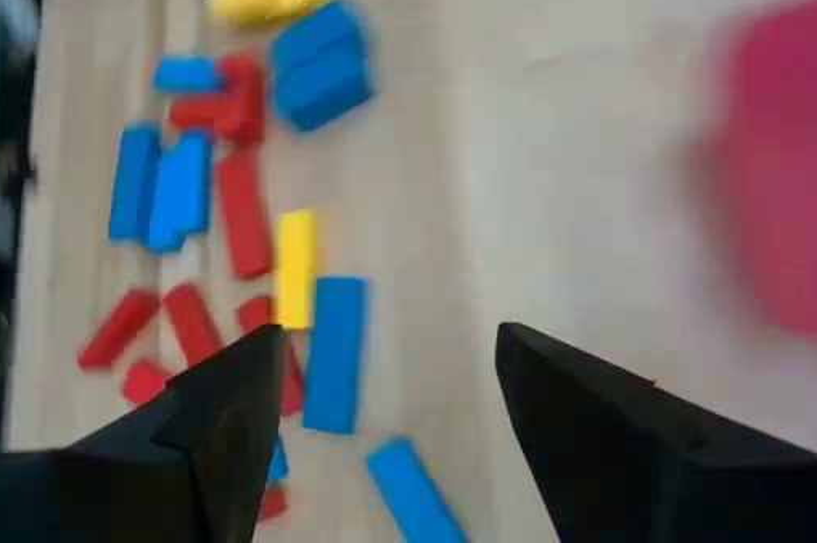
(1) Is a rightward move in the image the correct choice for getting from the yellow block located at x=298, y=222 to the red bar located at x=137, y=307? Answer in JSON.
Solution: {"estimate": "no"}
(2) If I want to set a napkin beside the yellow block located at x=298, y=222 on the side away from the red bar, which side of the yellow block located at x=298, y=222 is that in the image, left or right? Answer in JSON.
Solution: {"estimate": "right"}
(3) After turning the picture upside down, would the yellow block located at x=298, y=222 end up nearer the bottom edge than the red bar? Answer in JSON.
Solution: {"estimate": "yes"}
